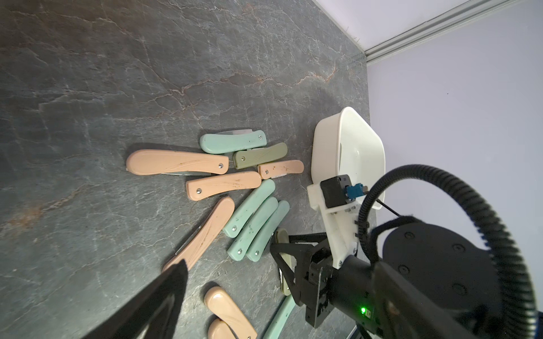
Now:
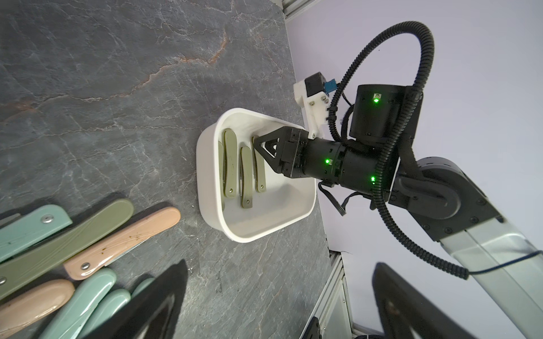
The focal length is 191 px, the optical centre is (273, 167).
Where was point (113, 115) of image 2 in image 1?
[285, 96]
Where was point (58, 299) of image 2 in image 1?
[256, 183]
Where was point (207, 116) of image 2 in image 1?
[320, 113]
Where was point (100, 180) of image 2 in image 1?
[275, 129]
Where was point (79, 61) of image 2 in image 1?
[278, 63]
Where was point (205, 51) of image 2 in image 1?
[325, 73]
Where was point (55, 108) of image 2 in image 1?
[268, 84]
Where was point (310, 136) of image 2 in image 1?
moved
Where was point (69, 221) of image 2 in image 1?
[265, 143]
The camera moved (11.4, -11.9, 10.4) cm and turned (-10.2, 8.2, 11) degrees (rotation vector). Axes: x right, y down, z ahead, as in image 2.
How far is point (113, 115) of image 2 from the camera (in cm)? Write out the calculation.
Match in image 1: (285, 96)
Lens distortion: small
With the camera's turn undone = (285, 96) rotated by (10.2, -8.2, -11) degrees = (239, 55)
Disparity in x = 239 - 113 = 126 px
Pixels from centre = 239 - 273 = -34 px
Depth = (focal length * move right - pixels from centre * move ahead) / disparity = (191 * 11.4 - (-34) * 10.4) / 126 = (2177.4 - (-353.6)) / 126 = 2531 / 126 = 20.1 cm
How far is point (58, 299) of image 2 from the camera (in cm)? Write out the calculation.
Match in image 1: (256, 183)
Lens distortion: small, but non-square pixels can throw off triangulation
Depth: about 15.4 cm
